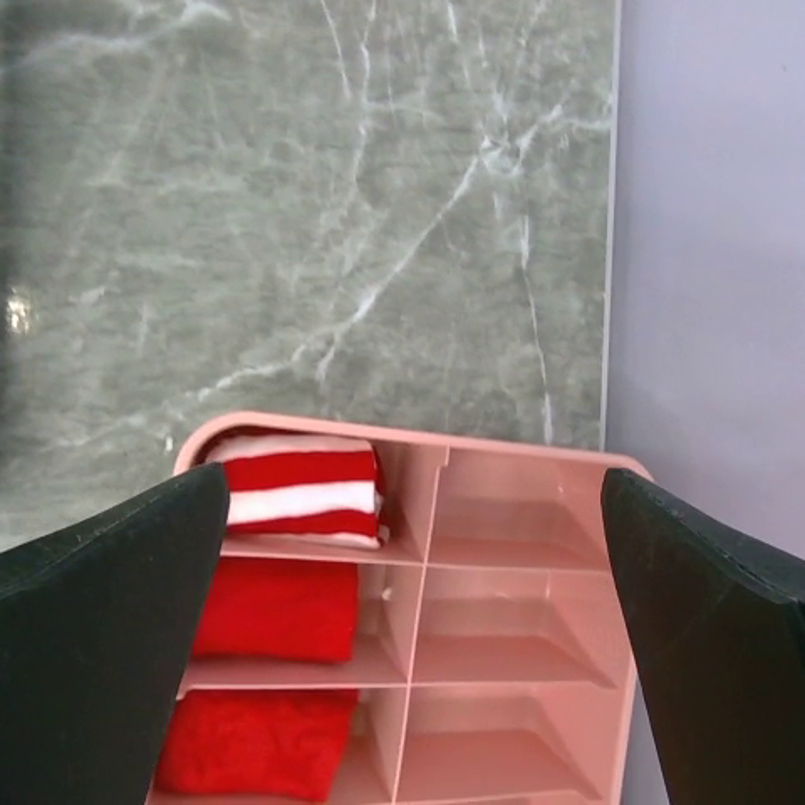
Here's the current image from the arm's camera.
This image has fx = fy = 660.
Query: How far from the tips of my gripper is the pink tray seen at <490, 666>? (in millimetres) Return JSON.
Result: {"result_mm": 240}
